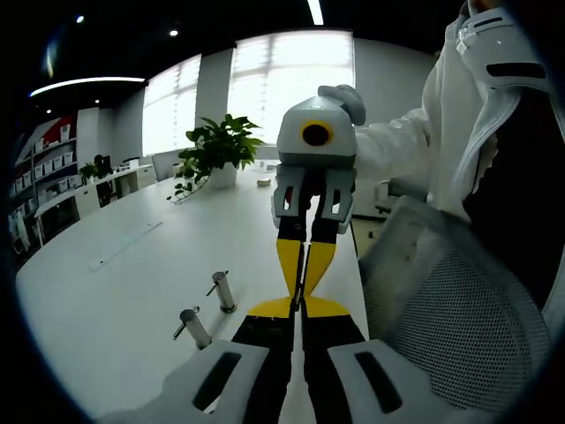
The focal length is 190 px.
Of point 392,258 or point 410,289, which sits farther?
point 392,258

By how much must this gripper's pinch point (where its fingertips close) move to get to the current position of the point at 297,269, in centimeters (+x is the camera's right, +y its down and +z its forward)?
(-0.1, -1.6, 2.8)

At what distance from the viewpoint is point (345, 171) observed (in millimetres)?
181

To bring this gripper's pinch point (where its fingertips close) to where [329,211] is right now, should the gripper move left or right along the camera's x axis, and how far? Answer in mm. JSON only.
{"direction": "right", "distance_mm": 27}

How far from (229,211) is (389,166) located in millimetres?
493

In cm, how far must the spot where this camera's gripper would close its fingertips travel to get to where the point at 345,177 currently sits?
12.5

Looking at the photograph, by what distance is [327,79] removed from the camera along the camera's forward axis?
1.939m

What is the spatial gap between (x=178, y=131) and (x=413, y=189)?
144.68 inches

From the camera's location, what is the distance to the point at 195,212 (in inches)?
22.37

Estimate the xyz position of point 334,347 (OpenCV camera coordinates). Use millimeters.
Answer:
(15, 50, 57)

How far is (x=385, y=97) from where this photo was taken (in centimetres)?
181.7

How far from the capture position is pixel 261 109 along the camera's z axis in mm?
2233

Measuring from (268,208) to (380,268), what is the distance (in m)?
0.419

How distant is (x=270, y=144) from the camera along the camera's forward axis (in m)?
2.381

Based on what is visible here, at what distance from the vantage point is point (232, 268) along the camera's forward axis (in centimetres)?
32.9

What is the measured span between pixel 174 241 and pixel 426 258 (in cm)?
52.8

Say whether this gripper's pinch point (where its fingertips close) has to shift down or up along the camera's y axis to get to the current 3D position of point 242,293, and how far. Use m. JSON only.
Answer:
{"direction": "down", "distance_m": 0.066}

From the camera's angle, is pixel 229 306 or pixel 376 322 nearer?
pixel 229 306

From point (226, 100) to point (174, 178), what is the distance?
1.799m

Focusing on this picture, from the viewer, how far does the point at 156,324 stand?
0.183 meters

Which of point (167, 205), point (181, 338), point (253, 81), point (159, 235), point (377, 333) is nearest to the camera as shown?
point (181, 338)

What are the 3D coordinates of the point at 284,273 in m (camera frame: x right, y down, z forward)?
(-0.008, 0.046, 0.143)

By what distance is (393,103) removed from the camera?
1815mm

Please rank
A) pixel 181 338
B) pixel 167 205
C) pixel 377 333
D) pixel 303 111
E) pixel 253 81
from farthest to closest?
pixel 253 81, pixel 167 205, pixel 377 333, pixel 181 338, pixel 303 111

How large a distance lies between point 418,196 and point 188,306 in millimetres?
2154

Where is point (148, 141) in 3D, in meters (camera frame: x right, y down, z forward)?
(-3.046, -1.544, 2.782)

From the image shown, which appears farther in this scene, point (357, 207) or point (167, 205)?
point (357, 207)
